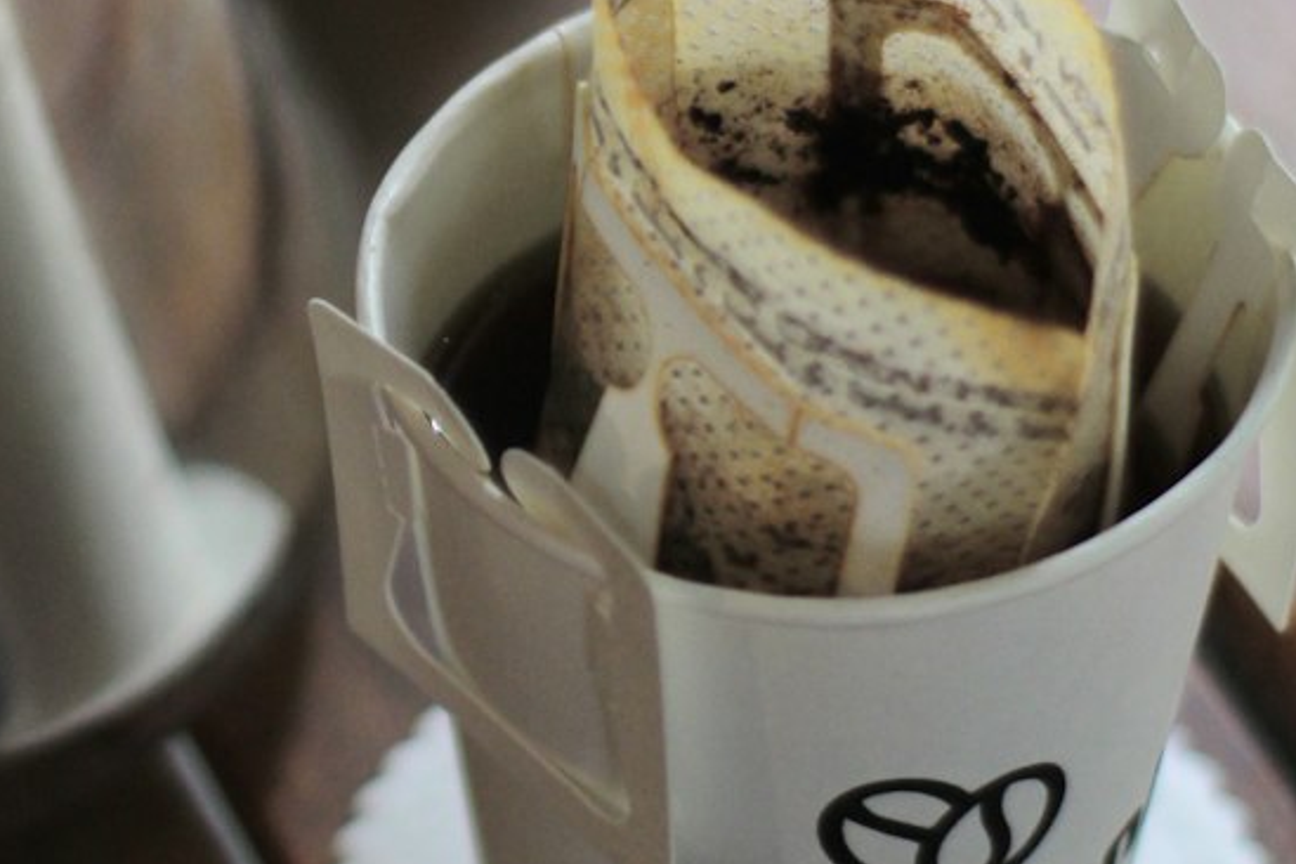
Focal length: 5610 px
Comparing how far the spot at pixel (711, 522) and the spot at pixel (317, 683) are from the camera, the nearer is the spot at pixel (711, 522).
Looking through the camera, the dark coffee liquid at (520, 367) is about 0.560 m away.
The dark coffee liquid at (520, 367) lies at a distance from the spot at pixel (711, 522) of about 0.043 m.
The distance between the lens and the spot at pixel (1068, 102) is 0.517 m.
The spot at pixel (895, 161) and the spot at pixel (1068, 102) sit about 0.020 m from each other.
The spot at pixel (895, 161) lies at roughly 0.529 m from the camera.
